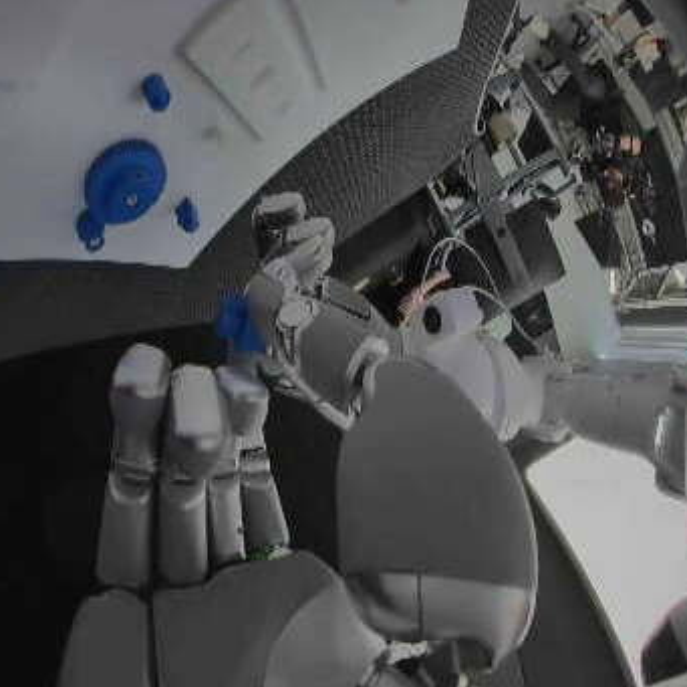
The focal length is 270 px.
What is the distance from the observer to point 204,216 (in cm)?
25.4

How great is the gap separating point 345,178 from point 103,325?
374mm

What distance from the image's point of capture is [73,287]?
0.569 ft

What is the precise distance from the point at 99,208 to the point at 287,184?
0.725 feet

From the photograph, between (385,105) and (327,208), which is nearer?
(385,105)

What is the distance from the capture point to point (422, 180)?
0.579 meters

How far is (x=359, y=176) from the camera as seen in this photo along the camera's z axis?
1.340 ft

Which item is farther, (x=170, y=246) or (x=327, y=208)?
(x=327, y=208)

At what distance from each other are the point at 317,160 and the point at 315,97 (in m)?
0.099

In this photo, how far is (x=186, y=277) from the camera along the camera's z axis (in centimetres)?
32.9

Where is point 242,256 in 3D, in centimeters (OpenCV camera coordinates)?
(-15.3, -11.3, 40.1)

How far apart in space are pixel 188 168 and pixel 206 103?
0.053 m

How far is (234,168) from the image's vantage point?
22.6cm

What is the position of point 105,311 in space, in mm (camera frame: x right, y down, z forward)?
(-278, -43, 243)

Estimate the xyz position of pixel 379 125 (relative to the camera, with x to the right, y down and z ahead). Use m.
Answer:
(0.053, -0.219, 0.311)

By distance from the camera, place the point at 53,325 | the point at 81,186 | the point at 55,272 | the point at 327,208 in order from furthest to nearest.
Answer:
the point at 327,208
the point at 53,325
the point at 55,272
the point at 81,186

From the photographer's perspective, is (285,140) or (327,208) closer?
(285,140)

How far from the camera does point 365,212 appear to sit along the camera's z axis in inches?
22.54

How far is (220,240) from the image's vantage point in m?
0.320

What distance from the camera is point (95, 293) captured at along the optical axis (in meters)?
0.207

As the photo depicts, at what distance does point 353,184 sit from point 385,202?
0.611 ft

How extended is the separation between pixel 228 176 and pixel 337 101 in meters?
0.118

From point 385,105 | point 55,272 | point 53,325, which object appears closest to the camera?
point 55,272
